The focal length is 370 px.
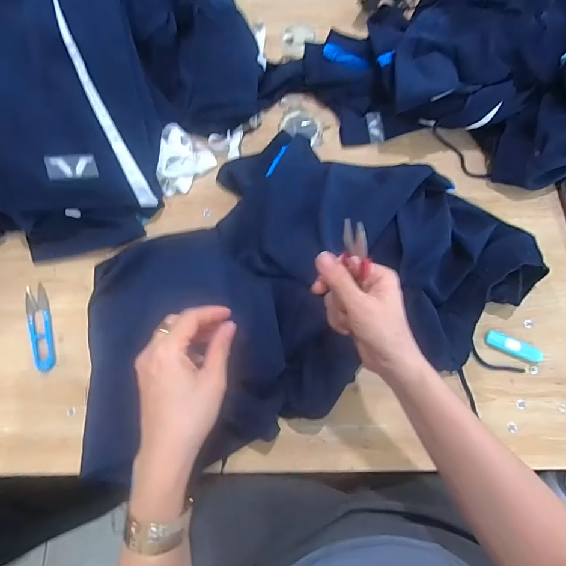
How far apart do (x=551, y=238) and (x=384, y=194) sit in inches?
10.38

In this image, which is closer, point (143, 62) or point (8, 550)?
point (143, 62)

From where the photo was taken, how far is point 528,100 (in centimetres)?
52.6

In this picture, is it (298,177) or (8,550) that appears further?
(8,550)

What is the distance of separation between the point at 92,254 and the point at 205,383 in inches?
13.14

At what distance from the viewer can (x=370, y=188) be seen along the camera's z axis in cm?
48.3

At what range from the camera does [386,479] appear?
456 millimetres

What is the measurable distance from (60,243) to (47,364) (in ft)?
0.546

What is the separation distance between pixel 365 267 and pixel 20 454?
45.7cm

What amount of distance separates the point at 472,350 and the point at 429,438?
0.643 feet

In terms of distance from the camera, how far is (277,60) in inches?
25.04

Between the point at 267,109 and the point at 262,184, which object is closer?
the point at 262,184

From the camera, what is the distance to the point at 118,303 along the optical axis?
0.484 metres

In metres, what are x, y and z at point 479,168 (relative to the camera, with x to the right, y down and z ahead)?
(0.296, -0.173, 0.562)

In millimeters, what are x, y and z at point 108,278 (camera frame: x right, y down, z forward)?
(-235, -6, 502)

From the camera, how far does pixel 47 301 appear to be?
509 mm

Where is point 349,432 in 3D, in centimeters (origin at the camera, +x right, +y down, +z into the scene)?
(8.2, 18.4, 45.6)

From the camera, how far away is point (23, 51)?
1.356 ft

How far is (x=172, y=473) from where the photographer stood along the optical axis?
0.281m

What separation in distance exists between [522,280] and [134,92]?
538 mm

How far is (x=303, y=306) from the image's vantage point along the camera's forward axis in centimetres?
43.1
